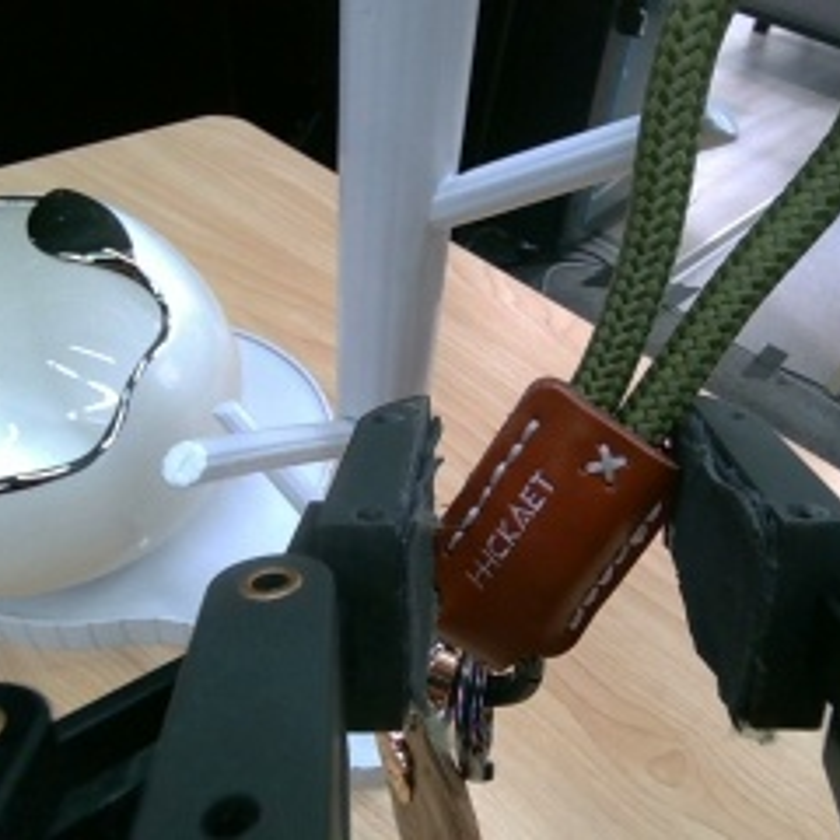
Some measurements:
Q: If a tool sweeps the small brown leather tag located at 551,519 rightward in the camera image, does the small brown leather tag located at 551,519 get closer to the green strap located at 824,183?
A: Yes.
Q: After rotating the image 360 degrees, is the small brown leather tag located at 551,519 on the right or left of the green strap located at 824,183?
A: Left.
Q: With image rows numbered from the top starting at zero, is the row number of the green strap located at 824,183 smaller than that of the small brown leather tag located at 551,519?
A: Yes.
